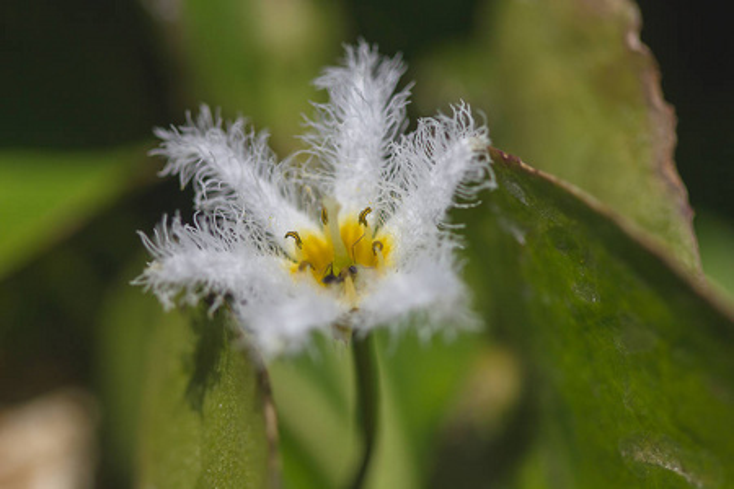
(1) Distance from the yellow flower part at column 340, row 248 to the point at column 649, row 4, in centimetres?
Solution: Estimated: 2.6 centimetres.
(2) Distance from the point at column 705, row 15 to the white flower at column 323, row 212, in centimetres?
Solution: Estimated: 2.8 centimetres.
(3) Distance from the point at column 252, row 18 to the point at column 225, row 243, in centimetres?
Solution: Estimated: 1.8 centimetres.
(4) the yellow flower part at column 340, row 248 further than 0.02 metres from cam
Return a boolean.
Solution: True
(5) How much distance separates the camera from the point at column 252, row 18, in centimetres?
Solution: I'd estimate 6.2 centimetres.
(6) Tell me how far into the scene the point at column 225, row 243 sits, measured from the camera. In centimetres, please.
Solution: About 4.7 centimetres.
